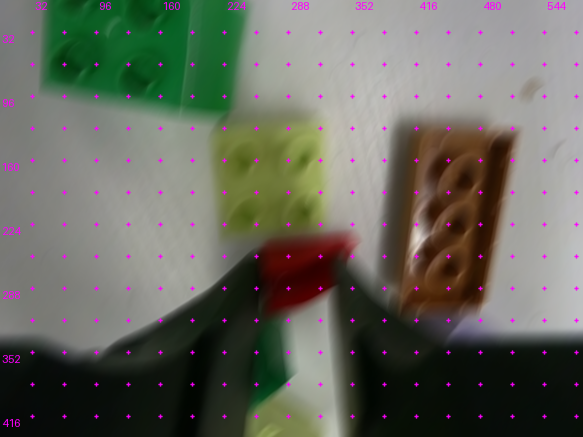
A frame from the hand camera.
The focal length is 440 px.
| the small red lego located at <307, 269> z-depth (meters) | 0.14 |
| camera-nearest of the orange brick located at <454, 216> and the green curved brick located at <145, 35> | green curved brick |
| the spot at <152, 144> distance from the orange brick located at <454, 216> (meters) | 0.10 |
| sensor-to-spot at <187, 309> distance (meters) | 0.10 |
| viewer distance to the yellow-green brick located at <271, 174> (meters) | 0.12 |
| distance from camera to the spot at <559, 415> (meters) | 0.03 |
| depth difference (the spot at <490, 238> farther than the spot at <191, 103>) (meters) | 0.03 |
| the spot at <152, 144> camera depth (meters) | 0.14 |
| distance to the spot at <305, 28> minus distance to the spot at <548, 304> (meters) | -0.04 |
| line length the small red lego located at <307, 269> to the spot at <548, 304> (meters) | 0.10 |
